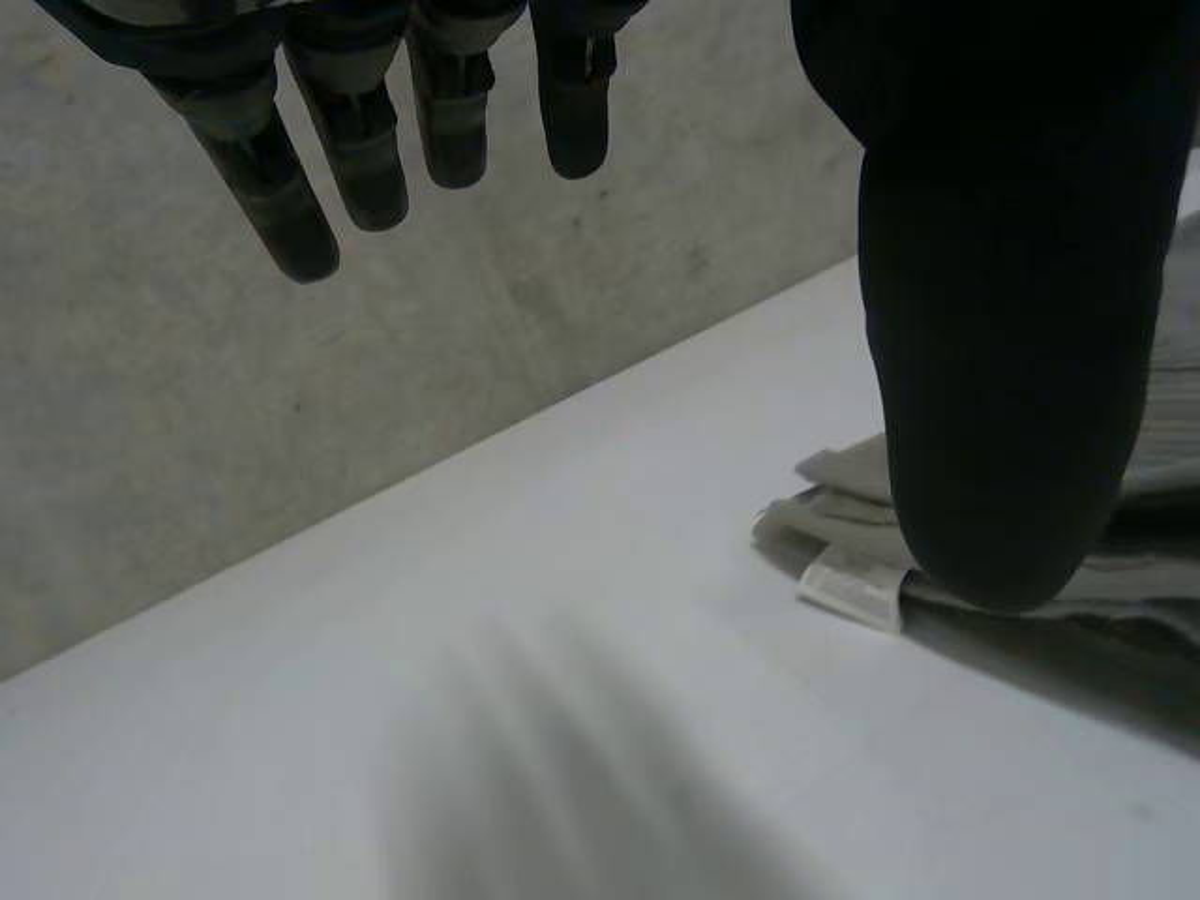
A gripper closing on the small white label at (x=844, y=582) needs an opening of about 2.2 cm.
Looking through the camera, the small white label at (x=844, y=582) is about 26.1 cm away.
